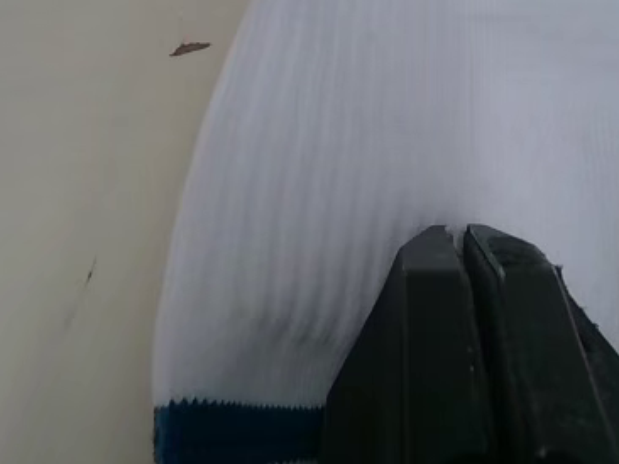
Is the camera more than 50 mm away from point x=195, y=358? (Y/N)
Y
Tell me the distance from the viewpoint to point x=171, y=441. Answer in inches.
I'd estimate 3.2 in.
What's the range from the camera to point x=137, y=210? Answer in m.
Roughly 0.106 m.
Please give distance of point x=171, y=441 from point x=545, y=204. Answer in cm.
They're about 6.0 cm apart.
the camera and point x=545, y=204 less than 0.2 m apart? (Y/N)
Y
